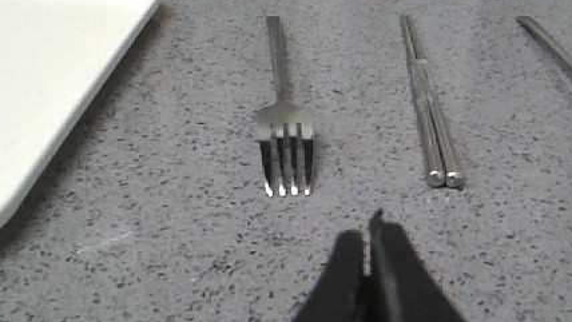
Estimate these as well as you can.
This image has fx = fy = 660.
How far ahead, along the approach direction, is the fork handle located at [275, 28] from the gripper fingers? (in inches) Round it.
The fork handle located at [275, 28] is 11 in ahead.
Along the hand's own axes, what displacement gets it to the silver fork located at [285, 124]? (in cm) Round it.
Measured from the fingertips in the tool frame, the silver fork located at [285, 124] lies 4 cm to the left, 4 cm down and 17 cm forward.
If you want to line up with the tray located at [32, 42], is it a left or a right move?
From what I can see, left.
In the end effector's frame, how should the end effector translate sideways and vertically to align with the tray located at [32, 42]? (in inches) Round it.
To center the tray located at [32, 42] on the tool axis, the gripper moves 7 in to the left and 1 in down.
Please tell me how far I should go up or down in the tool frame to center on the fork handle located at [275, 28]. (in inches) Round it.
In the gripper's own frame, the vertical correction needed to align with the fork handle located at [275, 28] is 1 in down.
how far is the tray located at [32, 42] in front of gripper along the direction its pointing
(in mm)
Approximately 245 mm.
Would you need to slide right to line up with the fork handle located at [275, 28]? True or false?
False
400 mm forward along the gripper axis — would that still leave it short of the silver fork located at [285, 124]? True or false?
False
